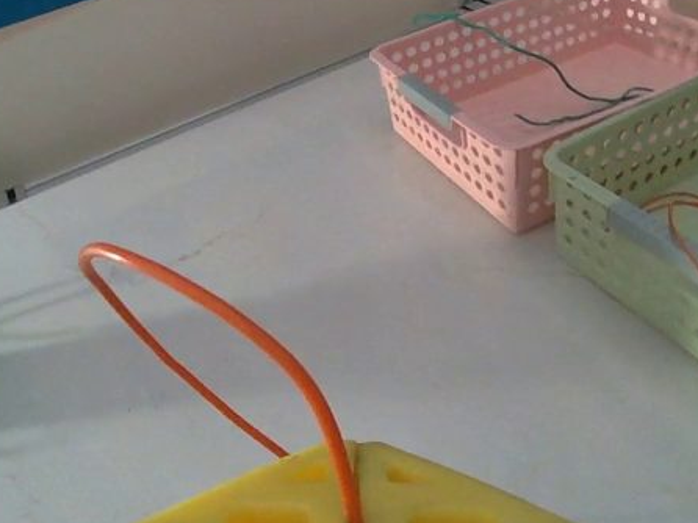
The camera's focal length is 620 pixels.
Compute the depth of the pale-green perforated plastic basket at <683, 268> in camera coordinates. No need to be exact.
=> 30 cm.
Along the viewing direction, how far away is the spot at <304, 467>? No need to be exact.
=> 8 cm.
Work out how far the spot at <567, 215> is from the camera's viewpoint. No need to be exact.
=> 39 cm.
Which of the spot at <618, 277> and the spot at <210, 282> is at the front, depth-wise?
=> The spot at <618, 277>.
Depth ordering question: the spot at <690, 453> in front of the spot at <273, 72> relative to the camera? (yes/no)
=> Yes.
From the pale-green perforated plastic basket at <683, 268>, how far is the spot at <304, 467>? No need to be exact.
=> 28 cm.
